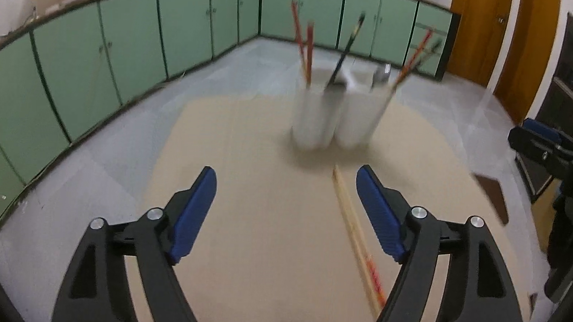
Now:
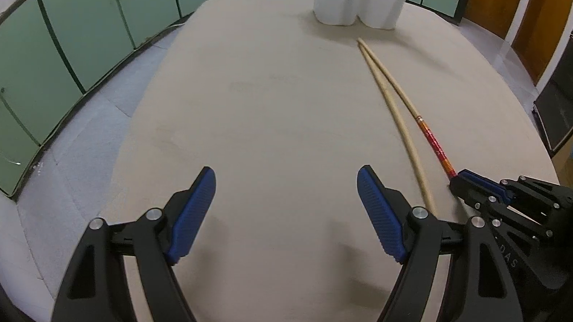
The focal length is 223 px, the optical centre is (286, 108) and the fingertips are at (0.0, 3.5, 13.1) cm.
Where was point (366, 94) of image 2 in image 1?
[333, 235]
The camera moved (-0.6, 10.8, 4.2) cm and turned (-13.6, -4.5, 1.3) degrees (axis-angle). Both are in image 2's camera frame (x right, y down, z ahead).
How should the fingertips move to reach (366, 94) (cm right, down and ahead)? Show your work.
Same point in image 1: (333, 235)
Lens distortion: too large to triangulate
Depth by eye ~ 21.9 cm
Right of the camera ~ 8.3 cm
Down from the camera ~ -1.4 cm
From the fingertips = (right, down, depth) - fingertips = (8.3, -1.4, 21.9) - (0.0, 3.5, 13.1) = (8.3, -4.9, 8.8) cm
Between the fingers? no
